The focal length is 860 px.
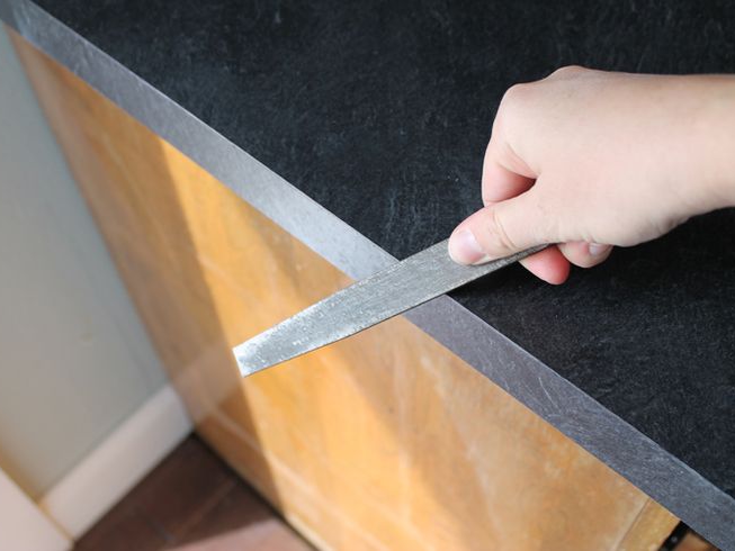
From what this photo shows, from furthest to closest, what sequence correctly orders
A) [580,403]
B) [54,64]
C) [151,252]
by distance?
[151,252]
[54,64]
[580,403]

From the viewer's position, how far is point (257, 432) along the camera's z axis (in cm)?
105

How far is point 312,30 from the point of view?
1.96 feet

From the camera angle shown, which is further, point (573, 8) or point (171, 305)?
point (171, 305)

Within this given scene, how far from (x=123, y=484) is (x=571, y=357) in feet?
3.23

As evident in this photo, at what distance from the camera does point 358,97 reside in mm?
558

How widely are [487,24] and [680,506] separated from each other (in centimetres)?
35

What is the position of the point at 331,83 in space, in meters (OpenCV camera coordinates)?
(-0.02, -0.13, 0.57)

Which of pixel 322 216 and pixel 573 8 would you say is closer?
pixel 322 216

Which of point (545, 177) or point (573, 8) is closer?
point (545, 177)

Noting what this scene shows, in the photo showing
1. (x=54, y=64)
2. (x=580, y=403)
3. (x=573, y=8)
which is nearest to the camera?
(x=580, y=403)

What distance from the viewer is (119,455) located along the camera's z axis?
1229 mm

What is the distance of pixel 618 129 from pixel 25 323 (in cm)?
78

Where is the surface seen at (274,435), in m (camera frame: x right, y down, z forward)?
(-0.11, 0.19, 1.00)

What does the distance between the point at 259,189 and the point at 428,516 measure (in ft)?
1.24

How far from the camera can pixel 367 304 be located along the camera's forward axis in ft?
1.55

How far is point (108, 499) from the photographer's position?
49.7 inches

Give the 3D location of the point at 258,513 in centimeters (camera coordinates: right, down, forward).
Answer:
(-16, 35, 126)

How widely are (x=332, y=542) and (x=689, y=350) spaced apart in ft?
2.56

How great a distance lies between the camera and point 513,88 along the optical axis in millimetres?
460

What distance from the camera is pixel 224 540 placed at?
1240 millimetres

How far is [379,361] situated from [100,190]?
388mm

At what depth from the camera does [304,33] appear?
0.60 metres
